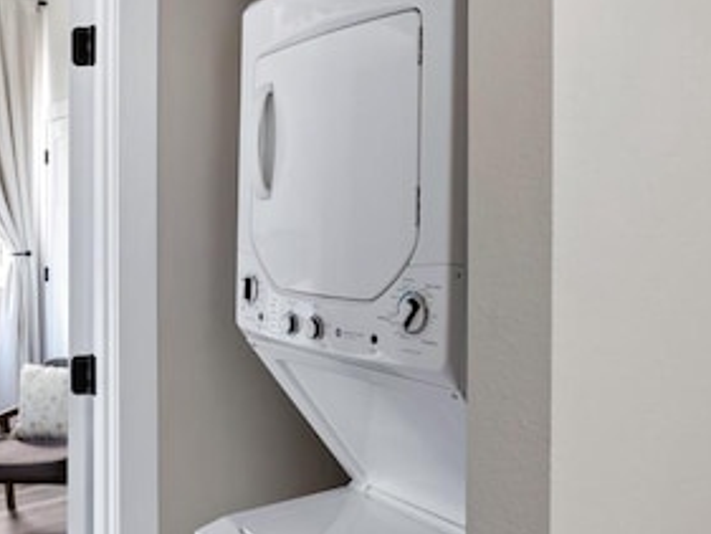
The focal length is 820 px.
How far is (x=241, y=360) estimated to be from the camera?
74.6 inches

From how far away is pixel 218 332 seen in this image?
1850 millimetres

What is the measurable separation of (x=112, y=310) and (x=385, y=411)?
625 mm

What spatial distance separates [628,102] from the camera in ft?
2.91

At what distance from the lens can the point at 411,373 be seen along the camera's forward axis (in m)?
1.18

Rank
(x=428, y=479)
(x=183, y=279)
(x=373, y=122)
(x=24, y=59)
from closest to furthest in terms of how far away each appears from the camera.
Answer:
1. (x=373, y=122)
2. (x=428, y=479)
3. (x=183, y=279)
4. (x=24, y=59)

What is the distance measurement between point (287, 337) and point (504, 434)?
61 centimetres

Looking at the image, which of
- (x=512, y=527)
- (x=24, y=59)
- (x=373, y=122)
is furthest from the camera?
(x=24, y=59)

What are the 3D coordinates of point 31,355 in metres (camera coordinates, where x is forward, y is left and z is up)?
(4.81, 1.88, -0.50)

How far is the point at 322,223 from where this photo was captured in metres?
1.31

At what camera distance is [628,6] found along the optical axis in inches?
34.5

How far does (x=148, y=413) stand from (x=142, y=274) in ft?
0.95

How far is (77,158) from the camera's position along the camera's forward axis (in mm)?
1765

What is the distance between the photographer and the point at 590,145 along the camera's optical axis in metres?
0.83

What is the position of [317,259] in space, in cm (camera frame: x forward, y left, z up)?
(132, 6, 2)

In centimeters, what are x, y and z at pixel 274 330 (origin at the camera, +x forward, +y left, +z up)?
(145, 14, -11)

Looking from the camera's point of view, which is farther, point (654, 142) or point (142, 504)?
point (142, 504)

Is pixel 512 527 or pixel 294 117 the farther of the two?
pixel 294 117

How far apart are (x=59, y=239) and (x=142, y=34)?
3353 millimetres

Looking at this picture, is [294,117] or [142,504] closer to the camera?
[294,117]

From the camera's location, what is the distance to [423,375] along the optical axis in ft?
3.78

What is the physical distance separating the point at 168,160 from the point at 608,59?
111 centimetres

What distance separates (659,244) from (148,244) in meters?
1.09
